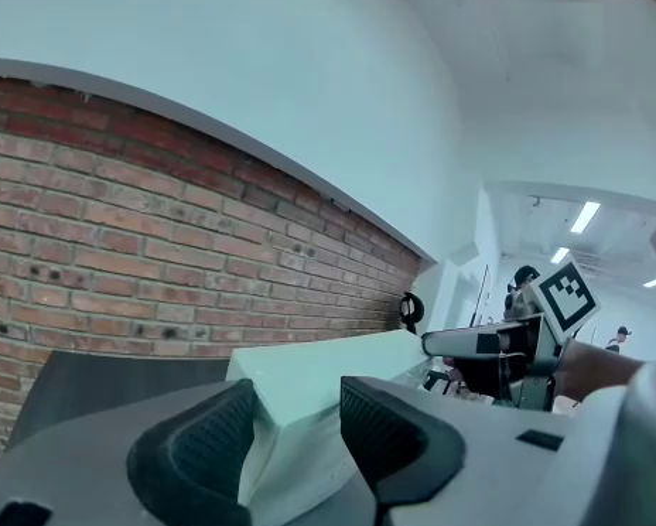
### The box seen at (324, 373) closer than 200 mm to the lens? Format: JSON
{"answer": true}

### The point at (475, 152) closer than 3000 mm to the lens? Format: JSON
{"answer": true}

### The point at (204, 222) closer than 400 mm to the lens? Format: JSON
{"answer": false}

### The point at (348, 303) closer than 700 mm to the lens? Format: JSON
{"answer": false}

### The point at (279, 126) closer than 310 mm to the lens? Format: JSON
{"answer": false}

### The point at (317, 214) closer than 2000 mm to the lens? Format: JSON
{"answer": true}

